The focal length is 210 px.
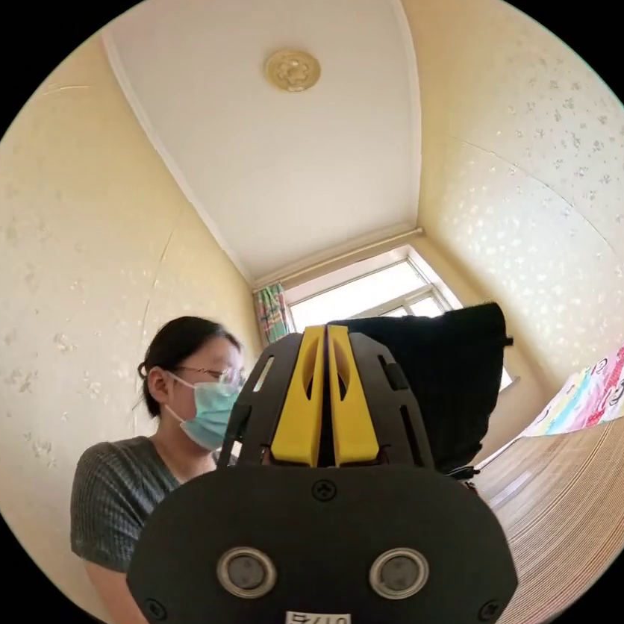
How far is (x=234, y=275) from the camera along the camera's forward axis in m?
2.708

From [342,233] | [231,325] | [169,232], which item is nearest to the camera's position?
[169,232]

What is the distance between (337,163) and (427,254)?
5.981 ft

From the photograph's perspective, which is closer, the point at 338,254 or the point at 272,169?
the point at 272,169

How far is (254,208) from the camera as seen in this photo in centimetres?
229.1

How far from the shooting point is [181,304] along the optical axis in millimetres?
1418

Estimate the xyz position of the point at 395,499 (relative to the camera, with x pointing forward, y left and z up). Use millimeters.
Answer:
(36, -20, -46)

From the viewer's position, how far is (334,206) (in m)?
2.550

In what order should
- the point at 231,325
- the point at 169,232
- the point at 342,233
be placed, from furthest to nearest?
the point at 342,233 > the point at 231,325 > the point at 169,232

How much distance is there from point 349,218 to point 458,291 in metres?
1.791

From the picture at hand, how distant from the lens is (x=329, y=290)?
328.2cm

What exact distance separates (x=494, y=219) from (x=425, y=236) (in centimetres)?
144.2

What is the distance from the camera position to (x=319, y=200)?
2.433 metres

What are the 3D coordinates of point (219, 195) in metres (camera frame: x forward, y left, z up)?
(2.009, 1.026, 1.288)

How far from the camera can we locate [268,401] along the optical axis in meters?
0.072

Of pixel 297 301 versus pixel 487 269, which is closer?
pixel 487 269

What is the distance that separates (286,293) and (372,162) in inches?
85.35

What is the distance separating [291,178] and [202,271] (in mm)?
1387

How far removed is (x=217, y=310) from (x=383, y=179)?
2534 mm

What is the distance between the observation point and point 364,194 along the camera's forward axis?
248.5cm

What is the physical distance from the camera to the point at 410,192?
257.2 cm

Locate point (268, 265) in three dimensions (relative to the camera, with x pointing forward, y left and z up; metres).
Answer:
(3.085, 0.655, 0.698)
